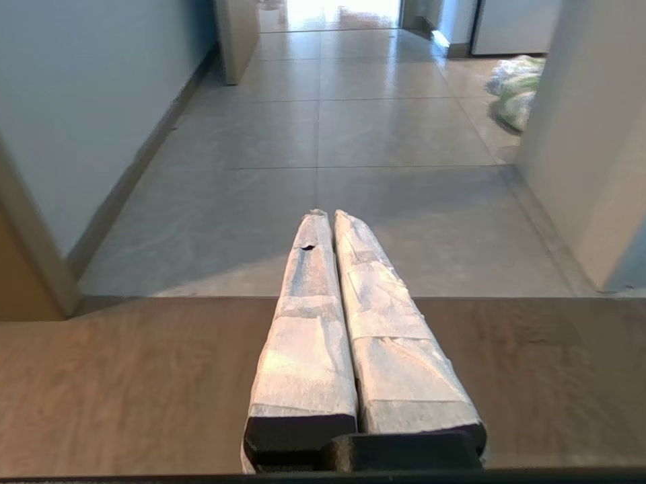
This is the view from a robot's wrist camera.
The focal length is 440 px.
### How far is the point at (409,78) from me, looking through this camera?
218.3 centimetres

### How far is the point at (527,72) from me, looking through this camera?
190.6 centimetres

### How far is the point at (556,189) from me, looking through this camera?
123.8 centimetres

